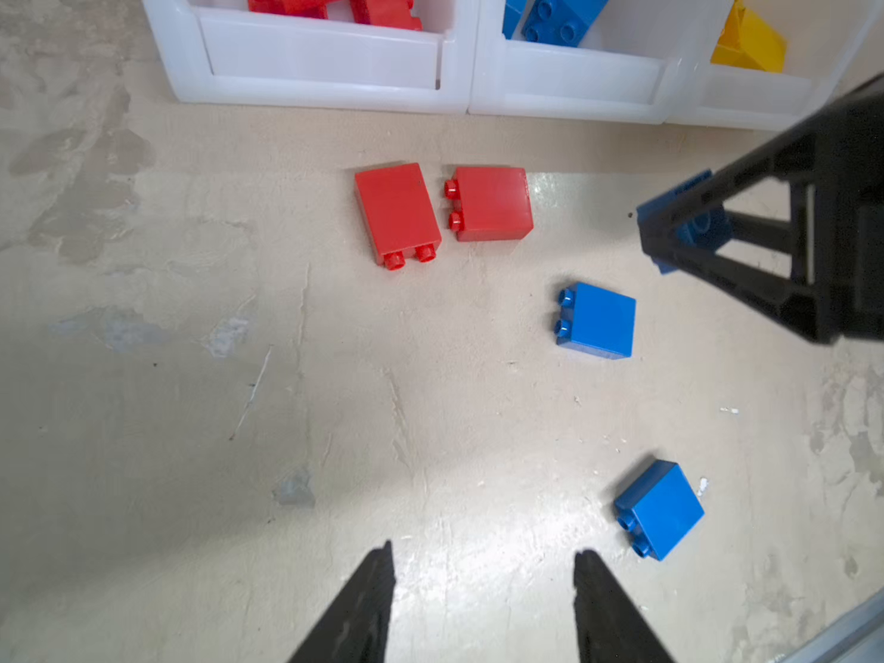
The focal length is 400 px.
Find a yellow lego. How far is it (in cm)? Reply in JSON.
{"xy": [753, 48], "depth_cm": 25.4}
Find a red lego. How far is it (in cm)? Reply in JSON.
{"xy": [392, 189], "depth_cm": 19.0}
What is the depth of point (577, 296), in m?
0.214
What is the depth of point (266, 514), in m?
0.171
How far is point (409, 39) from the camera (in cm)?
17.0
